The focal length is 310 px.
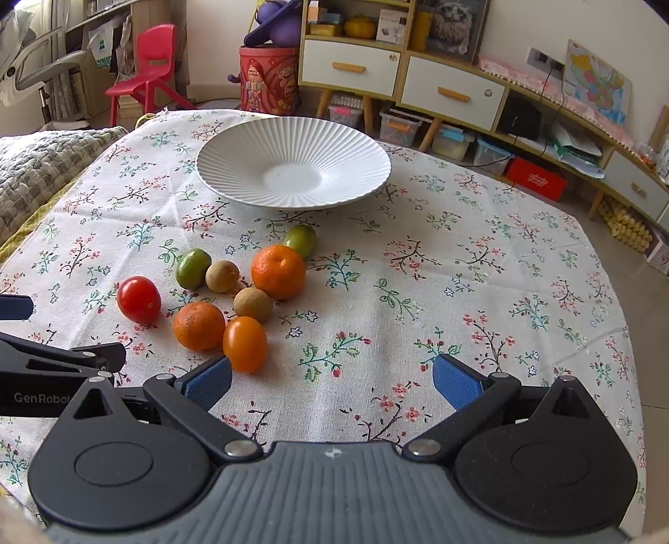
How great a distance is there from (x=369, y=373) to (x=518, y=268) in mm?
218

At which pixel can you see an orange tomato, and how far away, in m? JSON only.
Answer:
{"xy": [245, 342], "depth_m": 0.185}

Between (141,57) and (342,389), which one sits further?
(141,57)

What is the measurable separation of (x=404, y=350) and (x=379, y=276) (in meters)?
0.069

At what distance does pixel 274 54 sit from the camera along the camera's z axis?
37.35 inches

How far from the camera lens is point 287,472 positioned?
0.049m

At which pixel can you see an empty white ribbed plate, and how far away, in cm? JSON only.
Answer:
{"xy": [234, 167], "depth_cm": 31.5}

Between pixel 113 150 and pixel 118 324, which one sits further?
pixel 113 150

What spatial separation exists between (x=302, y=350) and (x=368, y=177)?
0.194 meters

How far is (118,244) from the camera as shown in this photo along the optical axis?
0.254 m

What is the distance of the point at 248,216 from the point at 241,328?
0.141 meters

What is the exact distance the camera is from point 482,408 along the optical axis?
0.068m

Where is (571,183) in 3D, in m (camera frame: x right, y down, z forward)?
(1.086, -0.461, 1.045)

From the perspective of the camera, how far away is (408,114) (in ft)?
3.451

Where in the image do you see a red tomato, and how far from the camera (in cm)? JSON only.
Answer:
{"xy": [138, 299], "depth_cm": 19.1}

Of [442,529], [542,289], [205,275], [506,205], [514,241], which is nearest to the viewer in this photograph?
[442,529]

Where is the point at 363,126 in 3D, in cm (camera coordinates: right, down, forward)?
(13.0, -65.7, 116.9)

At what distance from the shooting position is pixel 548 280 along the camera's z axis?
0.969 ft

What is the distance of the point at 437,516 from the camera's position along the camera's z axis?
0.037 meters

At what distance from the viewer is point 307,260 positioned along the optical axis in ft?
0.872
